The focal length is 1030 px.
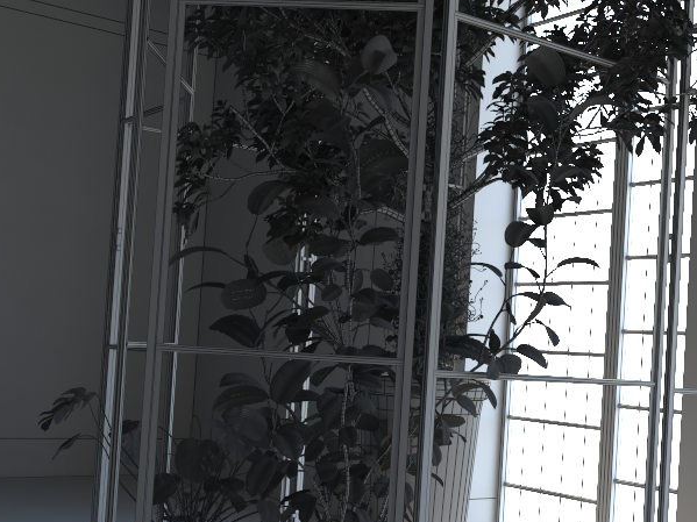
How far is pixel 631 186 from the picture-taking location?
594 cm

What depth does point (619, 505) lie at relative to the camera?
5771 millimetres

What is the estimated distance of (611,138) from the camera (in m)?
6.09

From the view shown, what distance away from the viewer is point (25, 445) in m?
8.25

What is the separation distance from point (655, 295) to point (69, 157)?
19.6 feet

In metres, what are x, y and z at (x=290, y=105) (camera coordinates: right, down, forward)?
(-0.21, -0.57, 3.83)

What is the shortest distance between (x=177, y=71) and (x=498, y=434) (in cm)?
397

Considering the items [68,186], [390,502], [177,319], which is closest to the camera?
[390,502]

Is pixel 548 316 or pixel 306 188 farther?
pixel 548 316

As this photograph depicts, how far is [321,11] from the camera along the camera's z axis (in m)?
3.88

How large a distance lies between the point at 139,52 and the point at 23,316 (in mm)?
5105

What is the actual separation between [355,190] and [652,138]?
106cm

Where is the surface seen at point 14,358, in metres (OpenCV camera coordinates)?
(-2.70, 0.79, 8.24)

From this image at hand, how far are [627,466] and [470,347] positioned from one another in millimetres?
2326

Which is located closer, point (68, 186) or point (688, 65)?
point (688, 65)

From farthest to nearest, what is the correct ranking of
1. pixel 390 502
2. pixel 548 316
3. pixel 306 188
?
1. pixel 548 316
2. pixel 306 188
3. pixel 390 502

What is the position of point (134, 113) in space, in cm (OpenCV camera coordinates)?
(-76, -52, 368)

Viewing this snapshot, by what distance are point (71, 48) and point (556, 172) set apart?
6.30 meters

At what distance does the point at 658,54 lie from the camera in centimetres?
365

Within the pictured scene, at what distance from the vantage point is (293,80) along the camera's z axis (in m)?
3.73

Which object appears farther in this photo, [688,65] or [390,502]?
[688,65]

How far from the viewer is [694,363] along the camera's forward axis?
190 inches

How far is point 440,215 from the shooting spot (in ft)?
10.5
